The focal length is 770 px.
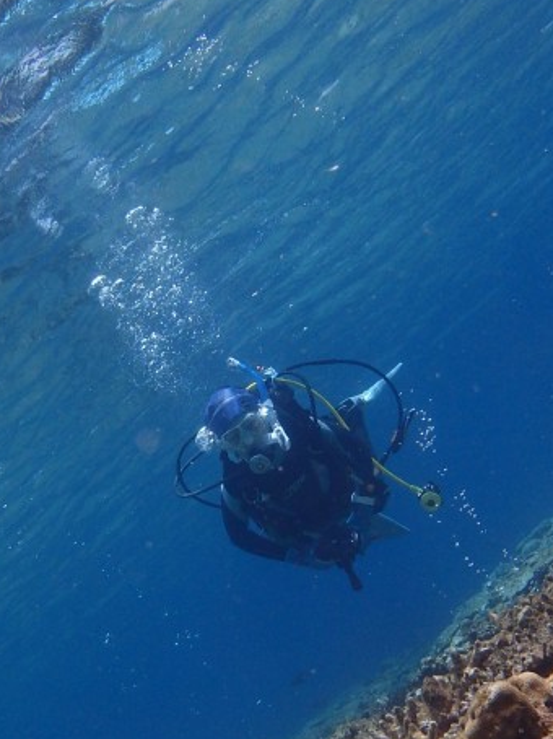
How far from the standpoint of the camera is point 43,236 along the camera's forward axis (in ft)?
54.6

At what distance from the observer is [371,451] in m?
9.69

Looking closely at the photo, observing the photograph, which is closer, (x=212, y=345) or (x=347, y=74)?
(x=347, y=74)

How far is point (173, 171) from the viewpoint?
18.2 m

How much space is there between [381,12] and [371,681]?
1599 cm

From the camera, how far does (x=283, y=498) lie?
9.26 meters

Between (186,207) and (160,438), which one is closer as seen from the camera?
(186,207)

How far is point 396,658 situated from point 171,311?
40.4ft

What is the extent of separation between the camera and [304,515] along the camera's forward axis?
9339 millimetres

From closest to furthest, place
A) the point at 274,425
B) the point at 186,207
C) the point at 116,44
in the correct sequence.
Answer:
the point at 274,425 → the point at 116,44 → the point at 186,207

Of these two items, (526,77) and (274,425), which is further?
(526,77)

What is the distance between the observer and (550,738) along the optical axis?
340 centimetres

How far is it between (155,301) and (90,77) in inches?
370

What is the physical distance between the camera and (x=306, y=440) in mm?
9387

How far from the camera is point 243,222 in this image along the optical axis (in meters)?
22.6

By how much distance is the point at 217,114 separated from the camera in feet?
58.2

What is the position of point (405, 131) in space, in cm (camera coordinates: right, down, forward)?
(409, -762, 2551)

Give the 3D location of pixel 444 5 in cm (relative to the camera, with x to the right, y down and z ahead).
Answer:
(431, -940, 2088)

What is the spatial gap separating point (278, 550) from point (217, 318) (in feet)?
60.0

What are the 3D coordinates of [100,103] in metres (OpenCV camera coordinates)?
(-3.39, -5.05, 14.73)

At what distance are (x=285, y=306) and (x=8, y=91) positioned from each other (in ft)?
61.5

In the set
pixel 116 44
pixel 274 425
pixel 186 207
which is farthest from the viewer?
pixel 186 207

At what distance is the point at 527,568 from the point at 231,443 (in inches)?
321
